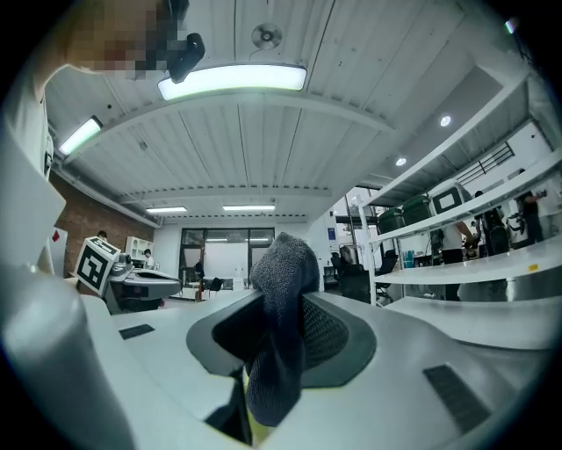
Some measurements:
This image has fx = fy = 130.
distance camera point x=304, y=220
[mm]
4908 millimeters.
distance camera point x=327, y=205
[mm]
3478 millimeters.
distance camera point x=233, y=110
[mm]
1228 millimeters.
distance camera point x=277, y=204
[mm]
3868 millimeters.
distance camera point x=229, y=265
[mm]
4450 millimeters.
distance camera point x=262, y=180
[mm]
2672 millimeters.
